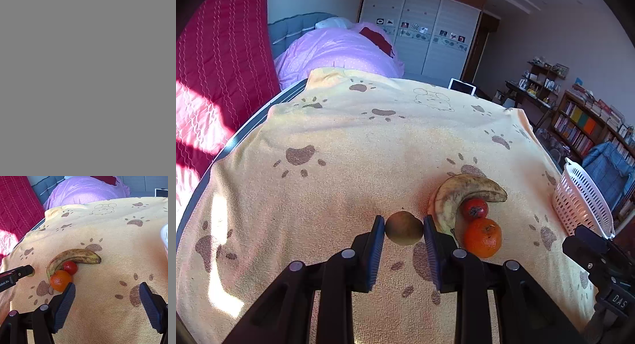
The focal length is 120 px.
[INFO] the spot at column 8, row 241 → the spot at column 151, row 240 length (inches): 40.5
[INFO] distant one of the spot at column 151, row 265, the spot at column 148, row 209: spot at column 148, row 209
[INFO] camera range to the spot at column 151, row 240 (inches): 9.0
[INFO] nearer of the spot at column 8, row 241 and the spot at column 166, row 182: spot at column 8, row 241
